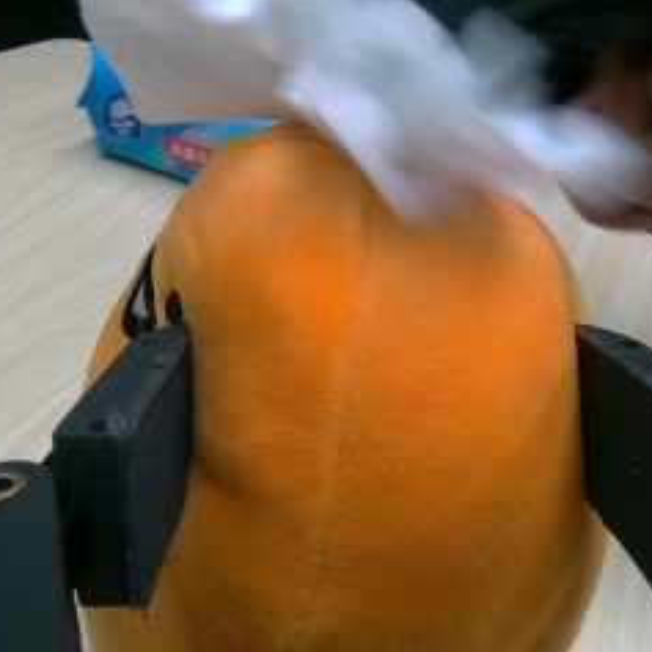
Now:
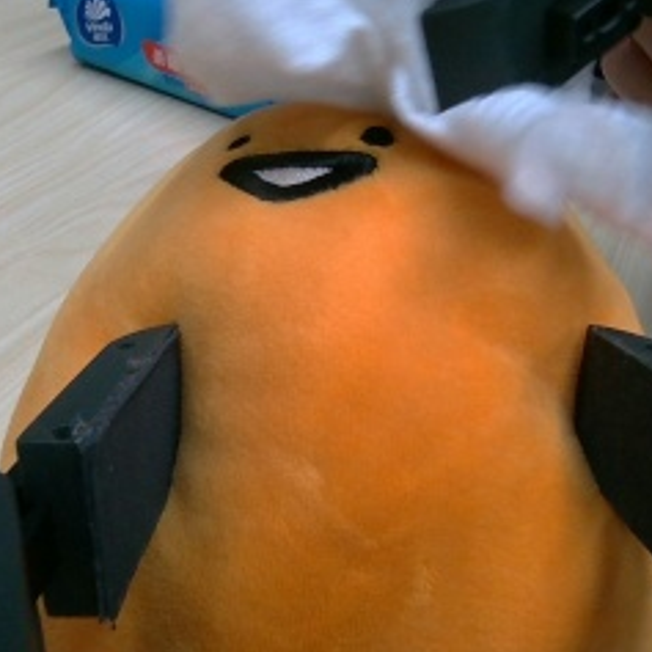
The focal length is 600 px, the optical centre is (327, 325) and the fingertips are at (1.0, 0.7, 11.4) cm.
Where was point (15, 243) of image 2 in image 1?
[47, 323]
